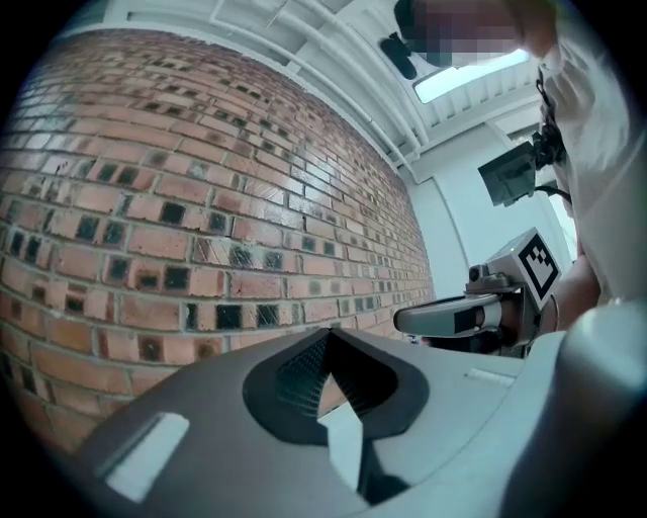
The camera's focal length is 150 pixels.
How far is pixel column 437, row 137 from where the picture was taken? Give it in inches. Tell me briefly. That's 49.6 inches.
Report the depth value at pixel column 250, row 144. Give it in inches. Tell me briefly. Close to 14.3 inches.
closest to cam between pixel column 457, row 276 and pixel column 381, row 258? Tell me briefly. The nearer one is pixel column 381, row 258.
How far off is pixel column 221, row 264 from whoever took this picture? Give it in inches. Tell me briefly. Looks like 10.3 inches.
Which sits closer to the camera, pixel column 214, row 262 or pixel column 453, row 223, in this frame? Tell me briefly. Pixel column 214, row 262 sits closer.
